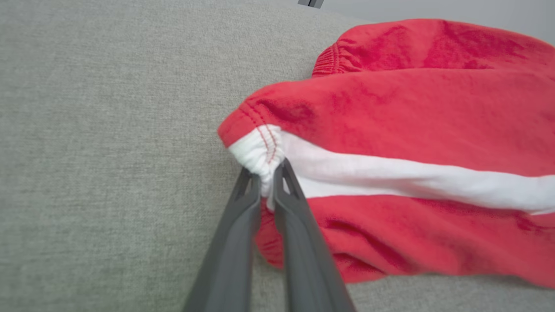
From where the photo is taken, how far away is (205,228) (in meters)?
0.12

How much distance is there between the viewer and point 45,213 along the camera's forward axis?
0.10 meters

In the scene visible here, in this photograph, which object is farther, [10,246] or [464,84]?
[464,84]

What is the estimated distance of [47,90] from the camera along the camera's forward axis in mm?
133

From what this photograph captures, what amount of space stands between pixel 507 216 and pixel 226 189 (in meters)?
0.18

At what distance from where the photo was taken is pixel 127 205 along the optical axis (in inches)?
4.43

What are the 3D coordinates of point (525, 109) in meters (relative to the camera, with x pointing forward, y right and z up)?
(0.167, 0.178, 0.033)

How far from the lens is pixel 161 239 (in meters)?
0.11

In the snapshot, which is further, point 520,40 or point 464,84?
point 520,40

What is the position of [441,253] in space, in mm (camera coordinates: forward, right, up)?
(127, 86, -51)

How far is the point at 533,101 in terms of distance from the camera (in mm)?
169

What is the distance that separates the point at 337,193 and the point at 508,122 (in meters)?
0.14

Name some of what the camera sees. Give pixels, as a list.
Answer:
- white band [267,171]

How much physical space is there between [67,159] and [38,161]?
1.3cm

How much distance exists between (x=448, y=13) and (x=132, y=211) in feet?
2.96

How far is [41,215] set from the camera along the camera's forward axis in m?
0.10

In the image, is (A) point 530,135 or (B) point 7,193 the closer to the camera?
(B) point 7,193

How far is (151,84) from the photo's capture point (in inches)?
6.09
